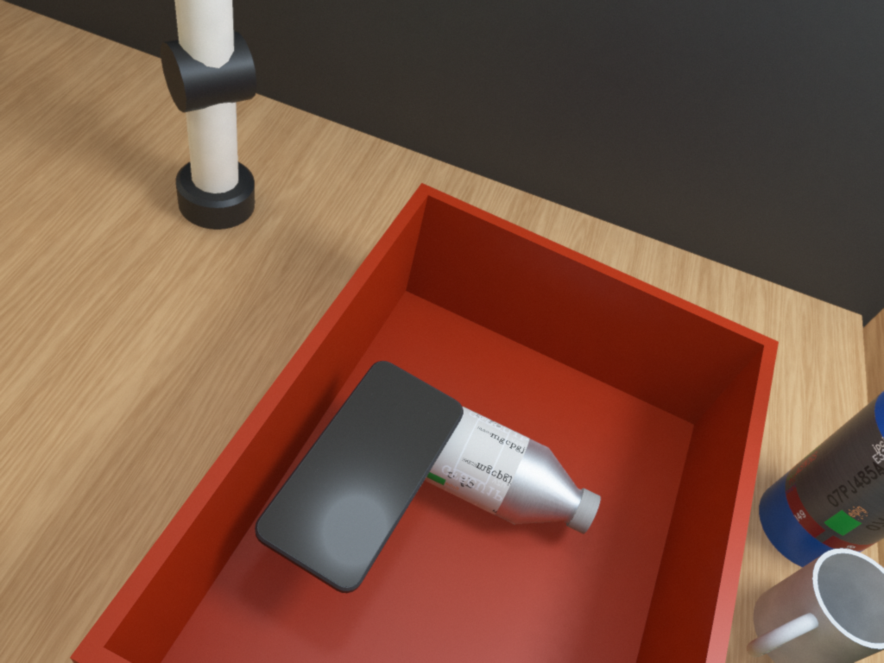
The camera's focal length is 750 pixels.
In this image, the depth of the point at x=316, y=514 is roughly 47.0 centimetres.
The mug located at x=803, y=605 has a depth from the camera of 50.1 centimetres.
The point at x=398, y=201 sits 75.6 centimetres from the camera.
